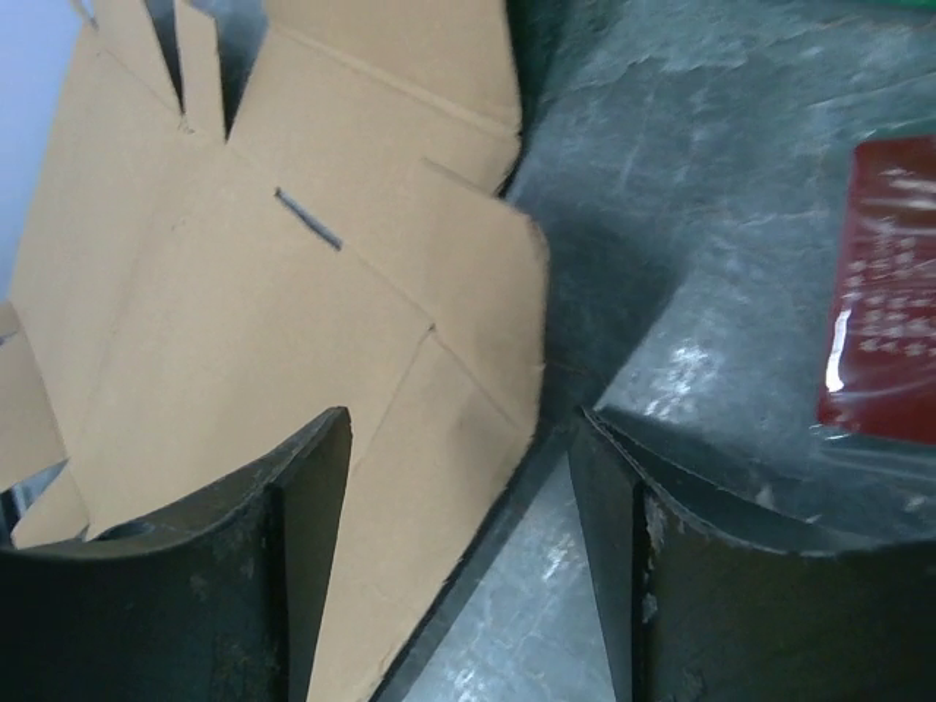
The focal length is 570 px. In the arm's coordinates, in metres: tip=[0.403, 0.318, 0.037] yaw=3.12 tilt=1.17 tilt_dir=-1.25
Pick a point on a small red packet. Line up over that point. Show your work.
Small red packet: at (879, 388)
Spot straight below the gripper: (503, 424)
Gap right in the image ≈ 0.091 m
Gap up in the image ≈ 0.003 m
Image right, in the arm's axes = (cos(yaw), sin(yaw)) = (cos(3.12), sin(3.12)) = (-1.000, 0.022)
Image up, in the arm's axes = (-sin(yaw), cos(yaw)) = (-0.022, -1.000)
Move = gap right · image right + gap up · image up = 0.091 · (-1.000, 0.022) + 0.003 · (-0.022, -1.000) = (-0.091, -0.001) m
New position = tip + move = (0.403, 0.318) + (-0.091, -0.001) = (0.312, 0.317) m
Distance to move = √((-0.091)² + (-0.001)²) = 0.091 m
Lined up to begin with (within 0.02 m)? 0.091 ≥ 0.02, so no
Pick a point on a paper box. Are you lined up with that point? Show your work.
Paper box: at (220, 284)
Spot straight below the gripper: (503, 424)
Gap right in the image ≈ -0.167 m
Gap up in the image ≈ 0.073 m
Image right, in the arm's axes = (cos(yaw), sin(yaw)) = (cos(3.12), sin(3.12)) = (-1.000, 0.022)
Image up, in the arm's axes = (-sin(yaw), cos(yaw)) = (-0.022, -1.000)
Move = gap right · image right + gap up · image up = -0.167 · (-1.000, 0.022) + 0.073 · (-0.022, -1.000) = (0.165, -0.077) m
New position = tip + move = (0.403, 0.318) + (0.165, -0.077) = (0.568, 0.241) m
Distance to move = √(0.165² + (-0.077)²) = 0.182 m
Lined up (within 0.02 m)? 0.182 ≥ 0.02, so no
